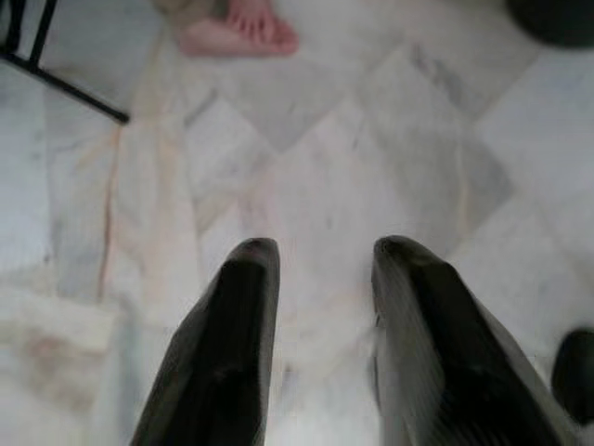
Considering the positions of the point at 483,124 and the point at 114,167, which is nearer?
the point at 483,124

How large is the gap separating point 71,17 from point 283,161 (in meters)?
0.666

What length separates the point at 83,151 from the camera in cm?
83.7

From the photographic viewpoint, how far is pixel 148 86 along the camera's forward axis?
829mm

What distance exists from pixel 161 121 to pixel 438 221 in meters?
0.597

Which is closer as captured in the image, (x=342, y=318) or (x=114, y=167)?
(x=342, y=318)

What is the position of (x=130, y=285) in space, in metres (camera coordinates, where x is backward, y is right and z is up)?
(-0.750, -0.334, -0.125)

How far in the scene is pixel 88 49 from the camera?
0.874 meters

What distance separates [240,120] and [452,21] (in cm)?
46.1

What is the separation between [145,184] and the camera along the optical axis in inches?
30.87

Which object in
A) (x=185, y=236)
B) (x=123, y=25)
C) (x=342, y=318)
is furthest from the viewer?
(x=123, y=25)

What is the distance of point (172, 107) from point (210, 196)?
229 millimetres

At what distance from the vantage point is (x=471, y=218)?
2.056 feet

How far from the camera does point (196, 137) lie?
0.774 meters

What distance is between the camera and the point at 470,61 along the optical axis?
0.699m

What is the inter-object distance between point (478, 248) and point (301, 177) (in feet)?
1.081

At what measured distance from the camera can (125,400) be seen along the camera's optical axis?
0.717 m

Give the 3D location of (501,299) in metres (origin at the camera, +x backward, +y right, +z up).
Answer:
(-0.600, 0.329, -0.123)

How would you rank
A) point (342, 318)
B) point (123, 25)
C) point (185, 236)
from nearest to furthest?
1. point (342, 318)
2. point (185, 236)
3. point (123, 25)

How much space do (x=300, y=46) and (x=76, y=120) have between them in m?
0.533

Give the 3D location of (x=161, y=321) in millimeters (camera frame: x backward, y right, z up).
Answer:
(-720, -260, -187)

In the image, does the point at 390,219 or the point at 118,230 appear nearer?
the point at 390,219

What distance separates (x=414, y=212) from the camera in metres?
0.647
